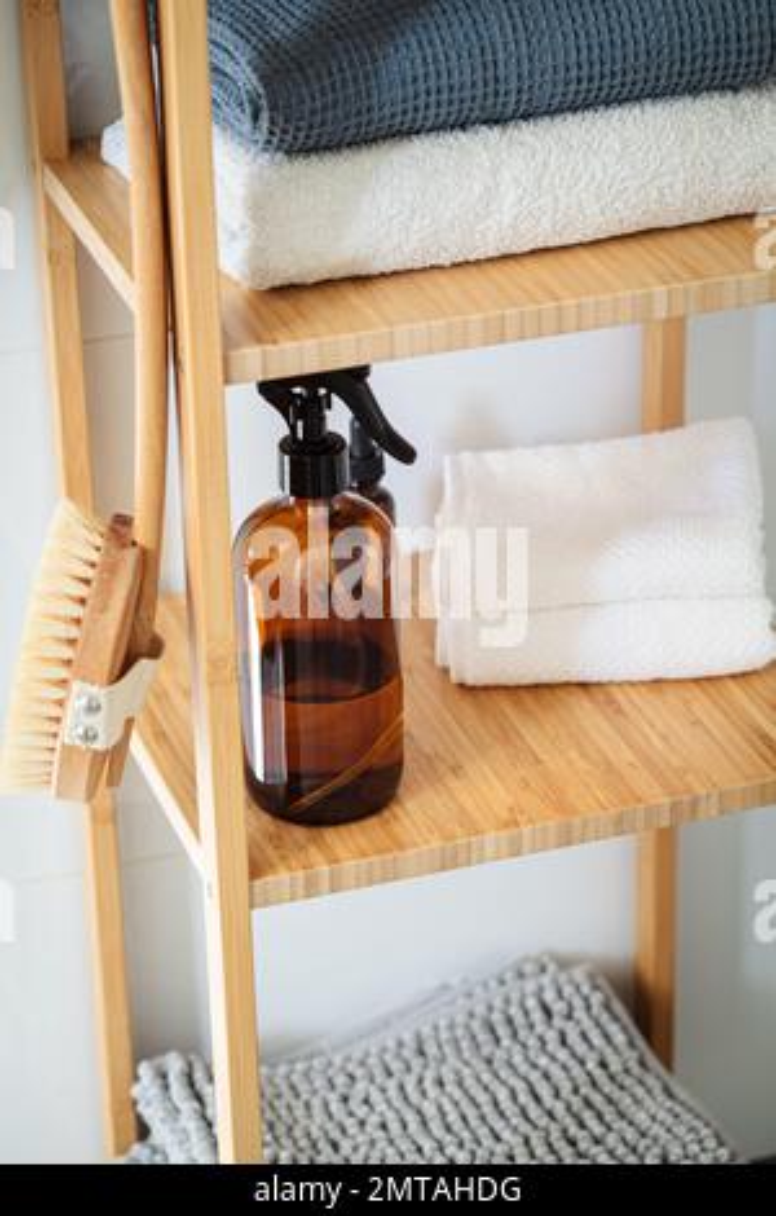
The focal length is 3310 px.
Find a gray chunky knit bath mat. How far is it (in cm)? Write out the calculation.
Pixel: (456, 1090)
Opposite edges: (140, 1111), (673, 1080)
Size in the image = √((673 − 140)² + (1111 − 1080)²) = 534 px
Real size ≈ 31.7 cm
Depth = focal length × real size ÷ size in the image = 3310 × 31.7 ÷ 534 = 196.5 cm
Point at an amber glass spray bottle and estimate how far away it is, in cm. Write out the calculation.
Pixel: (322, 622)
Opposite edges: (322, 379), (322, 824)
Size in the image = 824 − 379 = 445 px
Real size ≈ 21.6 cm
Depth = focal length × real size ÷ size in the image = 3310 × 21.6 ÷ 445 = 160.7 cm
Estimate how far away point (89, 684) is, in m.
1.519
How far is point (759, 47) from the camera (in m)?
1.531
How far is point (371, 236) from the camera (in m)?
1.504
